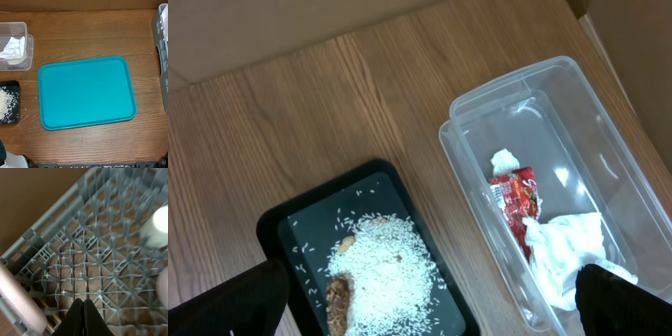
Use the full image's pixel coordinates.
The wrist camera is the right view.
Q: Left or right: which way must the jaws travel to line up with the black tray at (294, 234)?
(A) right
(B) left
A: B
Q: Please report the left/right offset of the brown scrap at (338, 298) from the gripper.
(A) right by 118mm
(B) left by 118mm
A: B
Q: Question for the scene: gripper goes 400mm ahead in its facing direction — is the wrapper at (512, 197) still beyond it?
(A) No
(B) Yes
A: A
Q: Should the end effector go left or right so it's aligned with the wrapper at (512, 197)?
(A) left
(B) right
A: B
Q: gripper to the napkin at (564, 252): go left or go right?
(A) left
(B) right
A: B
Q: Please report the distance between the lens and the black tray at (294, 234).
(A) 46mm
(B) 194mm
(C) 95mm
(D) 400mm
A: D
